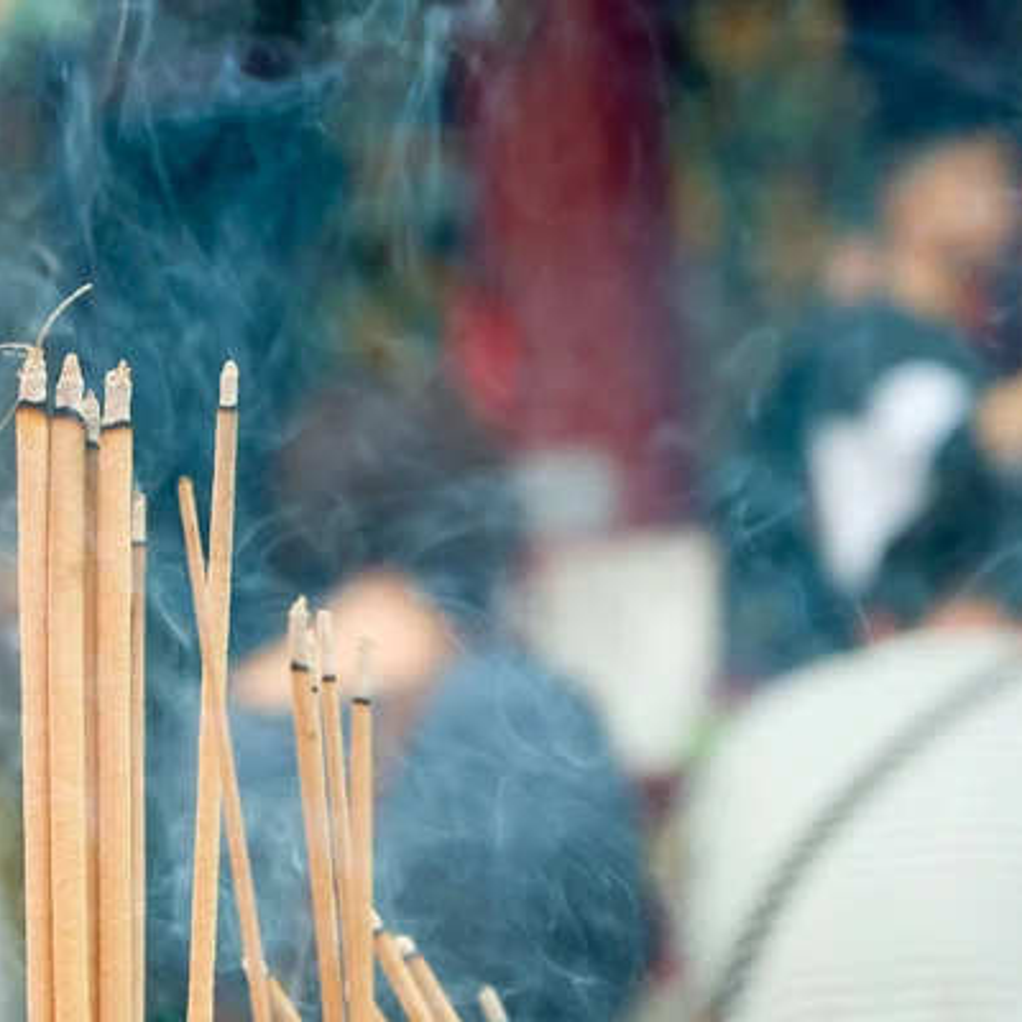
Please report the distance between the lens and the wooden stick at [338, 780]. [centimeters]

~48.5 centimeters

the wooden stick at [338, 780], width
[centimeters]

~0.3 centimeters

